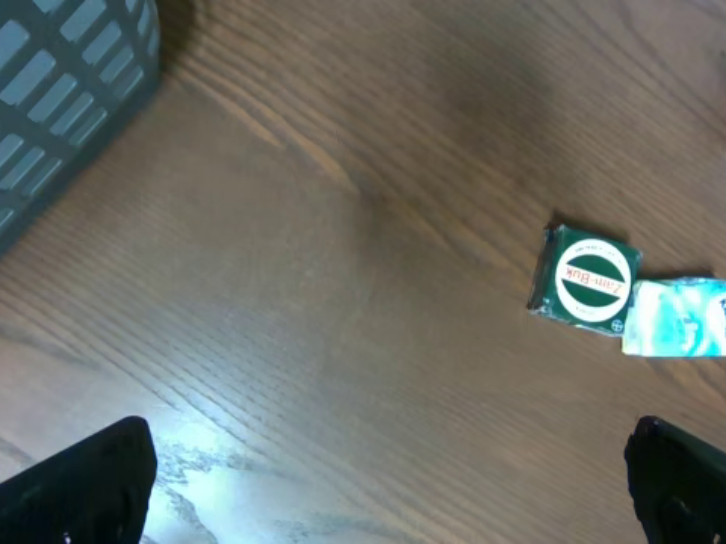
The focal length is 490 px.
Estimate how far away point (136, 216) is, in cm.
31.9
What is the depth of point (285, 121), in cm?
33.8
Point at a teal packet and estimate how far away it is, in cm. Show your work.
Location: (679, 322)
Edges: (679, 280), (679, 355)
Size in the image = 355 − 280 = 75 px
Physical size ≈ 5.2 cm
Depth = focal length × physical size ÷ size in the image = 490 × 5.2 ÷ 75 = 34.0 cm
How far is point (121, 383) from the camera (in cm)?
30.9
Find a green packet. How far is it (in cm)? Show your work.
Location: (586, 272)
Edges: (538, 267), (629, 292)
Size in the image = √((629 − 538)² + (292 − 267)²) = 94 px
Physical size ≈ 6.3 cm
Depth = focal length × physical size ÷ size in the image = 490 × 6.3 ÷ 94 = 32.8 cm
